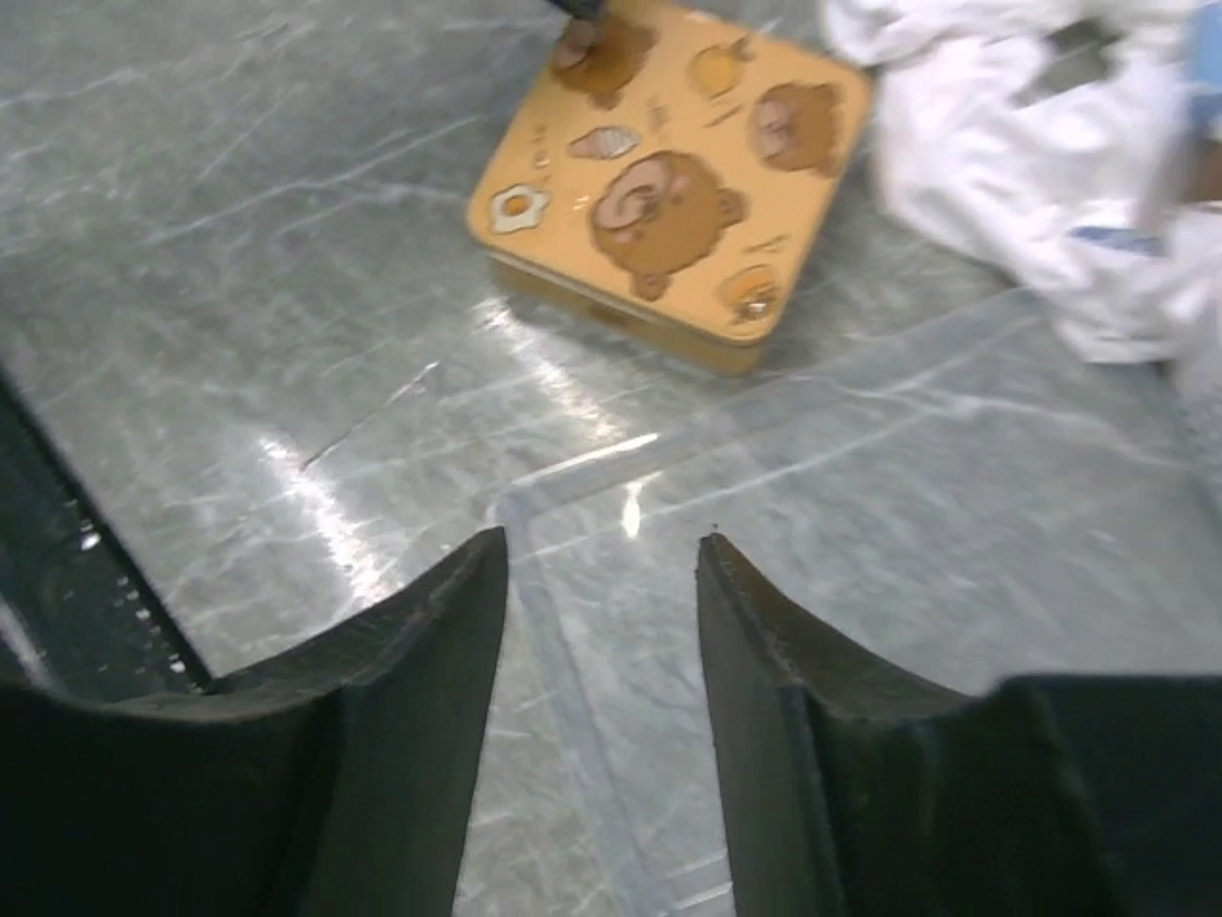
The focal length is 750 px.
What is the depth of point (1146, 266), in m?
0.394
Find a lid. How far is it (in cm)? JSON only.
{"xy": [669, 163], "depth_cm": 41.9}
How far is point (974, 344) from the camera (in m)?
0.448
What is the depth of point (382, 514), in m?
0.440
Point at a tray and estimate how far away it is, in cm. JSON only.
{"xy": [982, 501], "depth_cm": 42.7}
